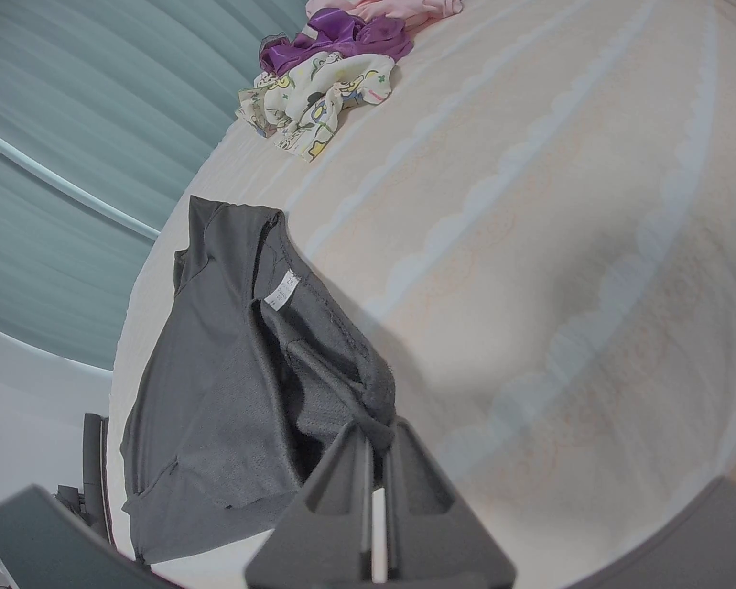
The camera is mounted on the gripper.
Input: So which is further, pixel <589, 334> or pixel <253, 270>?
Output: pixel <253, 270>
Input: How far is pixel <358, 190> from where the picture was taken? Answer in inches.
Output: 6.6
Input: Say the depth of pixel <518, 483>. Answer in inches.
Output: 2.6
Input: Who's farther from the camera here, pixel <395, 76> or pixel <268, 170>?
Output: pixel <268, 170>
Input: What's the distance from my viewpoint to pixel <218, 226>? Answer in inches.
Output: 10.6
Input: If I drew a straight line from pixel <358, 190> to pixel <589, 334>, how long would it be? Answer in inches.
Output: 6.2
